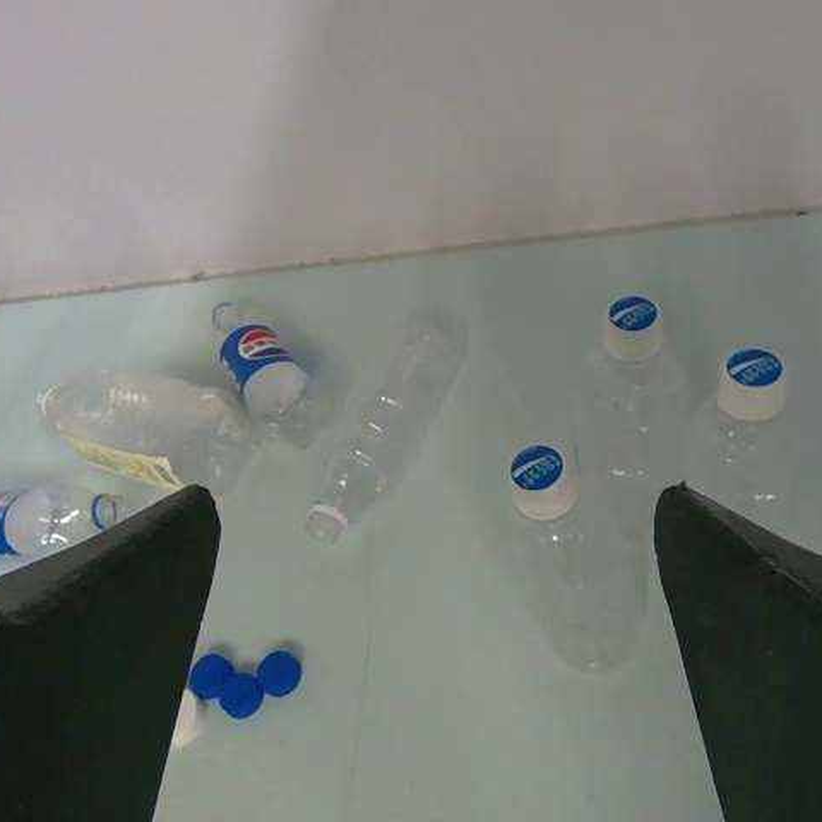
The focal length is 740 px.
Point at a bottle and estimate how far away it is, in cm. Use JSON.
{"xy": [386, 420], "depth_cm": 64.2}
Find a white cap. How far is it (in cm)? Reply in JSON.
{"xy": [754, 381], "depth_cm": 34.0}
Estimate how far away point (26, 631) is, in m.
0.082
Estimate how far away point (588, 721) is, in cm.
46.5
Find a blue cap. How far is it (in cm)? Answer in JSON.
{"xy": [281, 672], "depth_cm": 52.5}
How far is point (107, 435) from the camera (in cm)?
65.0
